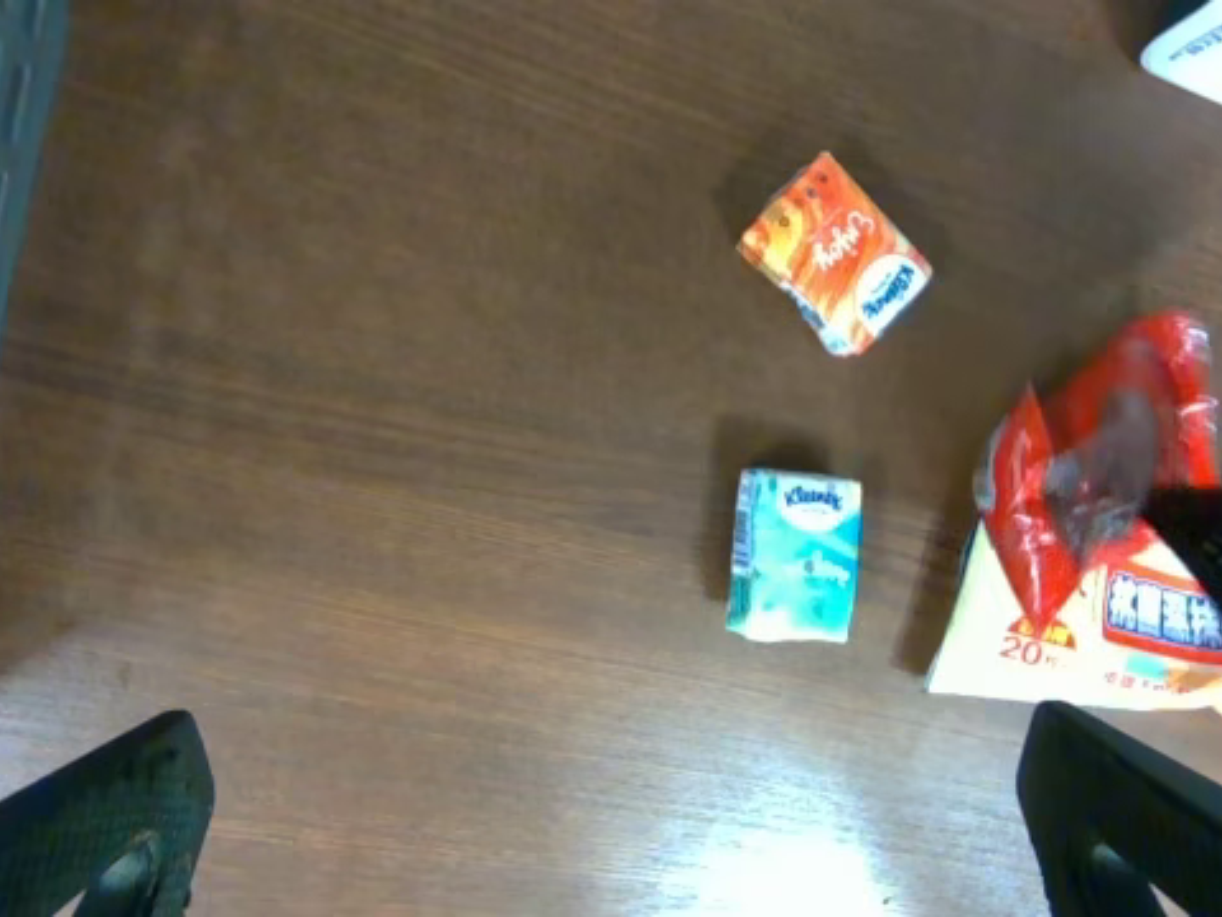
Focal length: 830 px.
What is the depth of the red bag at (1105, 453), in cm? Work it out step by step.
Physical size ≈ 12.7 cm
Edges: (994, 541), (1208, 374)
Apparent size = √((1208 − 994)² + (541 − 374)²) = 271 px
Distance = focal length × physical size / apparent size = 830 × 12.7 / 271 = 38.9 cm
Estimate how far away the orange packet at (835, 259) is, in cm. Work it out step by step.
Physical size ≈ 7.4 cm
Edges: (777, 196), (891, 320)
Apparent size = √((891 − 777)² + (320 − 196)²) = 168 px
Distance = focal length × physical size / apparent size = 830 × 7.4 / 168 = 36.6 cm
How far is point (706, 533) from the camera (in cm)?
39.0
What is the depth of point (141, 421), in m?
0.338
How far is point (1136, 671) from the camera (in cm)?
41.3
